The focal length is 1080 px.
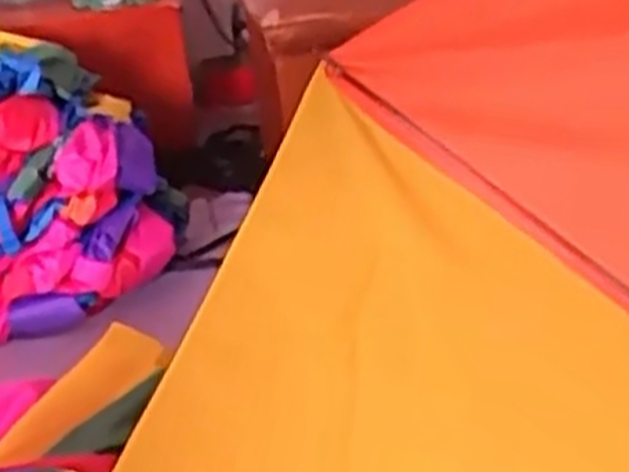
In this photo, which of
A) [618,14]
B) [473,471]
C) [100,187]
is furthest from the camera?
[100,187]

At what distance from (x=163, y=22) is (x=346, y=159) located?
1.174 meters

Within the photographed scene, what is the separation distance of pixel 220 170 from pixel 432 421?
1.289 meters

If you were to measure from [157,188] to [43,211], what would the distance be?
6.71 inches

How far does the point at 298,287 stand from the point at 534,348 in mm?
78

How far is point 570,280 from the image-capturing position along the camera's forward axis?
37.0cm

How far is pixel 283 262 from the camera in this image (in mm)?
357

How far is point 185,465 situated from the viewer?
0.327m

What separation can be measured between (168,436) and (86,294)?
98.5cm

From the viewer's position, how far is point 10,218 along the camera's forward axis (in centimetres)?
124.1

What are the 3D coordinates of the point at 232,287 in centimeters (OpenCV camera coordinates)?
(-2.7, 1.7, 35.2)

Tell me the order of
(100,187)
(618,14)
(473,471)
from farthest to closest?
(100,187), (618,14), (473,471)

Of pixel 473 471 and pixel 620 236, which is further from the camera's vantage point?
pixel 620 236

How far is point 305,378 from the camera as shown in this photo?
0.344 meters

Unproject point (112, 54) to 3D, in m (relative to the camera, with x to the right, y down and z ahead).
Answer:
(-0.300, -0.270, 1.586)

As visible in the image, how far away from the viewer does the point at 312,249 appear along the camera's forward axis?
36.0 cm

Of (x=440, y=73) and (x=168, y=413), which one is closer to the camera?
(x=168, y=413)

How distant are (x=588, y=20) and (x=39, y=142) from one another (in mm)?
965

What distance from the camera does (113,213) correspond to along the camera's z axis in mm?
1292

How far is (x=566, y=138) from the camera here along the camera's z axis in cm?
38.4

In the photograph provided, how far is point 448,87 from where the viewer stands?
1.257 feet

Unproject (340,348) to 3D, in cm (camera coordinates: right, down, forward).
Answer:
(0.8, 3.6, 34.9)

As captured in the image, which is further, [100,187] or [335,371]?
[100,187]
